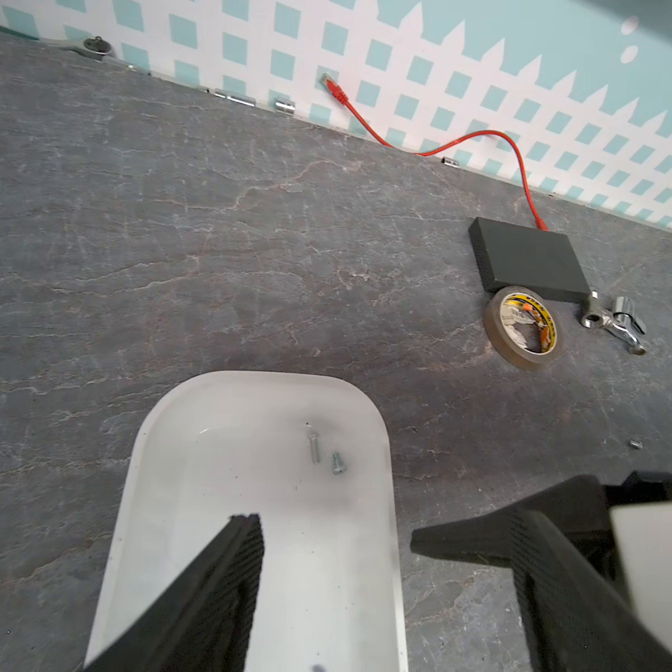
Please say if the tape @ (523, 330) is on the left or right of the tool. right
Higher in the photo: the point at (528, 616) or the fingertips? the fingertips
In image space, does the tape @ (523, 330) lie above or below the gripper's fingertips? above
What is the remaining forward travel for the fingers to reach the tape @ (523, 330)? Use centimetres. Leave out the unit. 34.9
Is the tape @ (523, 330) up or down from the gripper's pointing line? down
